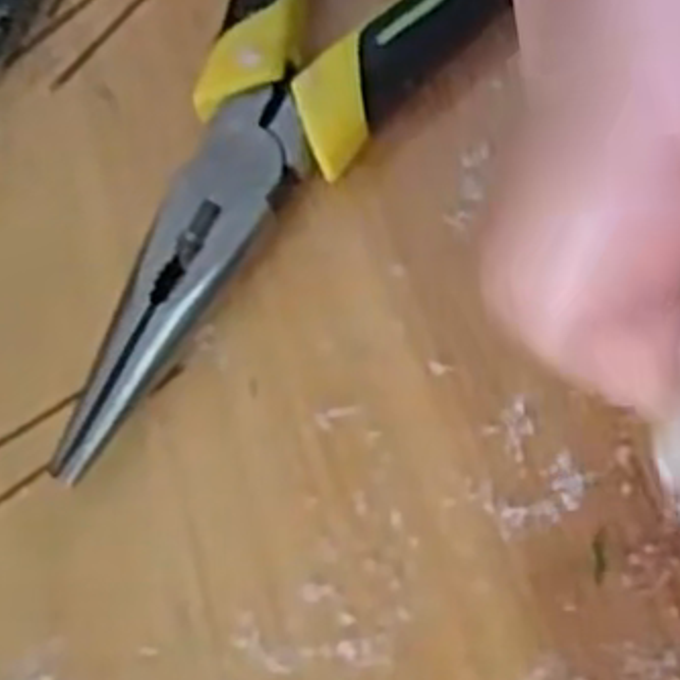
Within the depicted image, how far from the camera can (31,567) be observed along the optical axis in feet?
0.794

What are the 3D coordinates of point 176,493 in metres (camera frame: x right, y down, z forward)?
(-0.027, 0.026, 0.242)

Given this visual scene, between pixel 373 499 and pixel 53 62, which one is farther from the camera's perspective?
pixel 53 62

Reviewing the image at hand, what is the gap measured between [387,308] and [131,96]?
0.066 meters

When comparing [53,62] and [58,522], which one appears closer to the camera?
[58,522]

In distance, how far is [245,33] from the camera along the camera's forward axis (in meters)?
0.246

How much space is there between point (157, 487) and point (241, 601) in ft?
0.080

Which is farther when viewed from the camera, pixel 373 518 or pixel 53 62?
pixel 53 62

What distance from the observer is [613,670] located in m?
0.223

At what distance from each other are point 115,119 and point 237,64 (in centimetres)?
3.0

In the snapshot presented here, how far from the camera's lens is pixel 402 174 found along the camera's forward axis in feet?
0.829

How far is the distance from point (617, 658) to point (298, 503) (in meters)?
0.059

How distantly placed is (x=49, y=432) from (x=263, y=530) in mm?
42

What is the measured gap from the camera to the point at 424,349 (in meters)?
0.242

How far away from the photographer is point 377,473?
0.237 m

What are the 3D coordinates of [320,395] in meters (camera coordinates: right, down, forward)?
(-0.003, 0.009, 0.243)

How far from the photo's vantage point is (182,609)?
0.776 ft

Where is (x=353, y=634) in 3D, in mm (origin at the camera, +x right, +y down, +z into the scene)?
(3, 48, 231)

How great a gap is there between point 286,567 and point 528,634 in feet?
0.136

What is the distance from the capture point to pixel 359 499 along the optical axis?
237 mm

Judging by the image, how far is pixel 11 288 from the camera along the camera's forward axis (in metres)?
0.258
